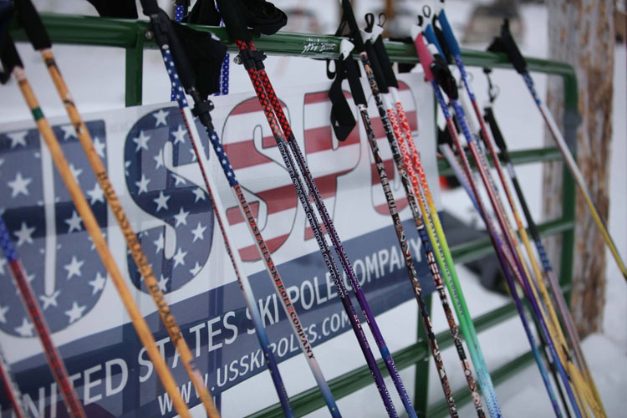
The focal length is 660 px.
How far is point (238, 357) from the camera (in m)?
1.39
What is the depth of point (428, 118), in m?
1.72
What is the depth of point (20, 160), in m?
1.12
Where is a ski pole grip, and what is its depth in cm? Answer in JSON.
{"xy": [376, 68], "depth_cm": 147.4}
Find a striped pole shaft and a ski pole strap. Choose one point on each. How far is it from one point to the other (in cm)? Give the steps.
Striped pole shaft: pixel (412, 201), depth ≈ 145.9 cm
Ski pole strap: pixel (340, 107), depth ≈ 148.7 cm
Offset across the image ≈ 26.5 cm
Depth offset = 148.7 - 145.9 = 2.8 cm
Distance = √(offset across the image² + depth offset²) = √(26.5² + 2.8²) = 26.6 cm
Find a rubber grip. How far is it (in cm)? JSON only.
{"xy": [385, 63], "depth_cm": 149.0}
